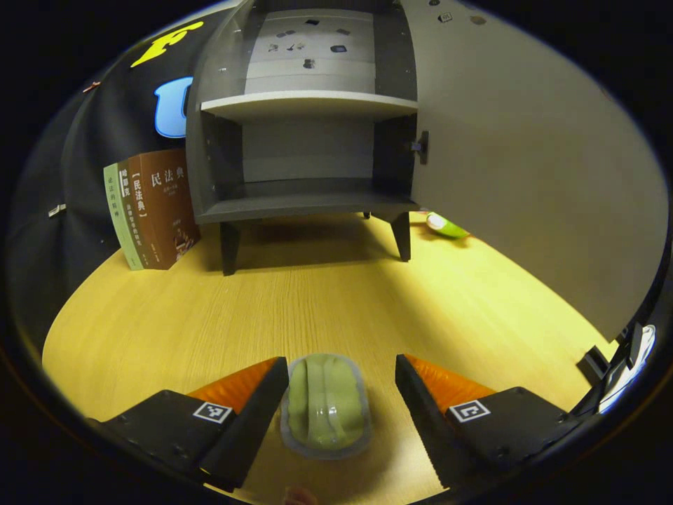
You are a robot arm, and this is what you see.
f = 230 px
Can you tell how far the spot at pixel (495, 193) is from the camera? I need it in centimeters. -> It's 18.7 cm away.
I need the actual distance from the spot at pixel (449, 186) to the wooden table @ (187, 316), not the on-screen one. I need it in centimeters. -> approx 43.0 cm
Distance, the grey cabinet @ (306, 200) to the spot at pixel (220, 294)? I need it in centimeters. -> Best guess: 22.7 cm.
I need to know if the grey cabinet @ (306, 200) is closer than 20 cm to the camera. Answer yes or no. -> No.
Give me the depth of the wooden table @ (187, 316). I need it in centimeters. -> Around 27.4 cm.
Please report the distance between the lens and the spot at pixel (484, 299). I need it in centimeters. -> I'd estimate 31.6 cm.
Along the viewing direction, how far away is the spot at pixel (179, 382)? I need it in centimeters. -> Roughly 17.1 cm.
Looking at this photo, what's the depth of the spot at pixel (220, 294)? I need it in centimeters. -> Maybe 32.9 cm.
